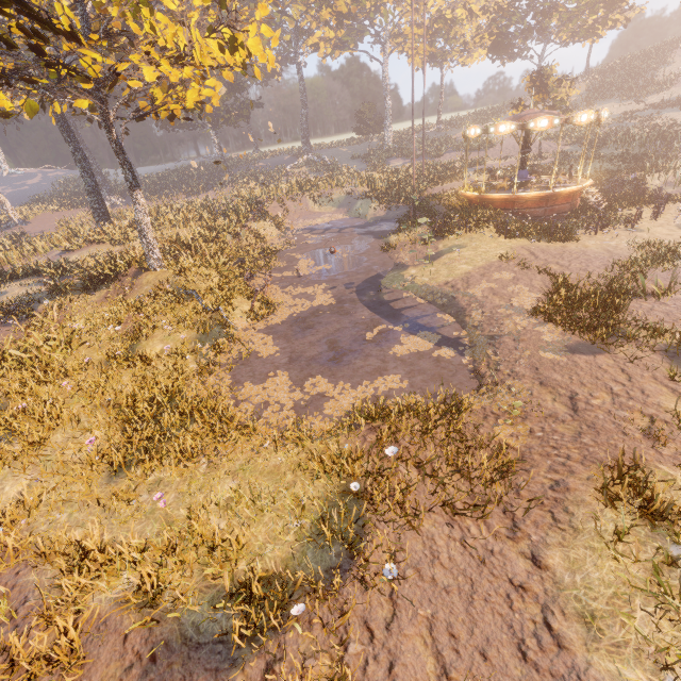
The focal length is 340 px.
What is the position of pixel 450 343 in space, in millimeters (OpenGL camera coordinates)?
(3389, -82, -10477)

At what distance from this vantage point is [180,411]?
8.80 m

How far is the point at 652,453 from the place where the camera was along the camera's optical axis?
5727 mm

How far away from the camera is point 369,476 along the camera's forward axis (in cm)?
561

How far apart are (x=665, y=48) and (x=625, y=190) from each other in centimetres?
5043

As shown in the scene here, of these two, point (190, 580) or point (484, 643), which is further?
point (190, 580)

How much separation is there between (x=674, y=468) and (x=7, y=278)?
30.6 m

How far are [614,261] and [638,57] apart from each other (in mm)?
61972

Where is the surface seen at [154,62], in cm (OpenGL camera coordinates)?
(-592, 887, -1085)

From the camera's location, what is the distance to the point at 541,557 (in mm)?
4715

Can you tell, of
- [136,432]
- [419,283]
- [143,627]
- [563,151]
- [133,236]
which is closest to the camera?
[143,627]

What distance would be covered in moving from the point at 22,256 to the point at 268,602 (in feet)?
109

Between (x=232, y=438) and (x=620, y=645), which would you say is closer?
(x=620, y=645)

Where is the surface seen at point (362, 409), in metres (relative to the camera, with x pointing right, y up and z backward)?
(0.54, -1.69, -8.38)

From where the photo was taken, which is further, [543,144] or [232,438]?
[543,144]

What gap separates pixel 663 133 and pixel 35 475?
47.9 meters

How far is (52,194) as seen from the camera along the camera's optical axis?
53250mm

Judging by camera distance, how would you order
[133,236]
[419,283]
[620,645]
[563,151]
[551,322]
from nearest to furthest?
[620,645]
[551,322]
[419,283]
[133,236]
[563,151]

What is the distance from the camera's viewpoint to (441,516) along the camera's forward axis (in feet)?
17.5

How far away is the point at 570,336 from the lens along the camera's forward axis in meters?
9.07

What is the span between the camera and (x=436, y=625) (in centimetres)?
423

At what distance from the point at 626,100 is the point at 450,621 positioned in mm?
62270

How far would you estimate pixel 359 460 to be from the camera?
19.9 ft
